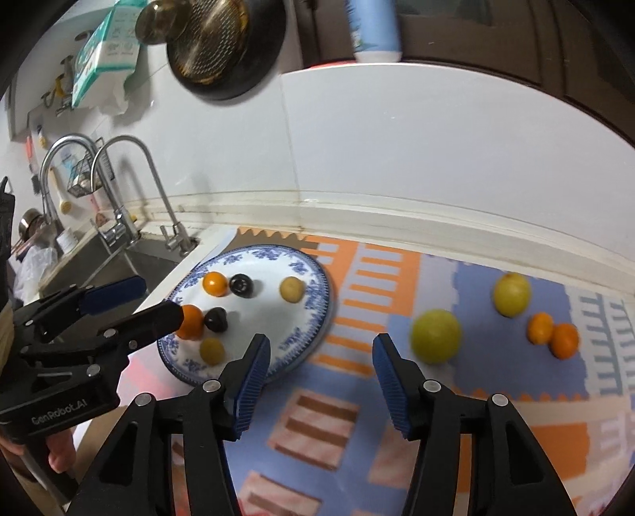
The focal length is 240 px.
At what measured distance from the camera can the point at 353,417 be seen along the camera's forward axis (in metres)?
0.17

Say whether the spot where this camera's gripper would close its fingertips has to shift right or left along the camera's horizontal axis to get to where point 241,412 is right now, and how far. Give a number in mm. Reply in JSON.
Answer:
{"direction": "left", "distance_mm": 28}

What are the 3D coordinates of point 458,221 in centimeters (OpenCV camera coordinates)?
(18.7, -7.1, 29.0)

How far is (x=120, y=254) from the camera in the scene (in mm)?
488

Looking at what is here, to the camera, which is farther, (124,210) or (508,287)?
(124,210)

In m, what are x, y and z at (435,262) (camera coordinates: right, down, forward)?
(0.148, -0.013, 0.292)

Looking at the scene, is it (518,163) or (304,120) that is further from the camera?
(304,120)

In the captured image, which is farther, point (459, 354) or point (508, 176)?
point (508, 176)

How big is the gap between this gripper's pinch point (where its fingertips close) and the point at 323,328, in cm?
10.1

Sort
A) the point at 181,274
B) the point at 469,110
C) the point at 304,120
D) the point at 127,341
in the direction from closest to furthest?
1. the point at 127,341
2. the point at 469,110
3. the point at 304,120
4. the point at 181,274

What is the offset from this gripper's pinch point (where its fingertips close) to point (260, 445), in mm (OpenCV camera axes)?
(-51, 105, 30)

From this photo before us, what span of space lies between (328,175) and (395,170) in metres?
0.10

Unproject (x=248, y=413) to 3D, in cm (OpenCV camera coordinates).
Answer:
(-2.6, 5.0, 7.4)

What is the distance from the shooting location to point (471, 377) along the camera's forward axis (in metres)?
0.18

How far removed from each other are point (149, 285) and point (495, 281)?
54.4cm

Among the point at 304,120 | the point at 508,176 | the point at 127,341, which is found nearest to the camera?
the point at 127,341

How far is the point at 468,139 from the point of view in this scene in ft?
0.73

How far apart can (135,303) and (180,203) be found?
26.0 cm

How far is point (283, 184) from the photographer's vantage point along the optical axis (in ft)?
1.21

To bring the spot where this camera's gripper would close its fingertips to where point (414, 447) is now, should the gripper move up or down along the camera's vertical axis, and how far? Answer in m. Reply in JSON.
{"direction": "down", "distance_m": 0.099}

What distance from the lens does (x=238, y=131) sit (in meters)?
0.33

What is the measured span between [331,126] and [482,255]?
275 mm

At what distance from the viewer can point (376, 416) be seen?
0.561 ft

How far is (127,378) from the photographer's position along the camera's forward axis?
0.21m

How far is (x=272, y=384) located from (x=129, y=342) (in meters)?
0.14

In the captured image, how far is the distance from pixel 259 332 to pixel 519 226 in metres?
0.37

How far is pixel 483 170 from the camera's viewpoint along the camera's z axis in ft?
0.78
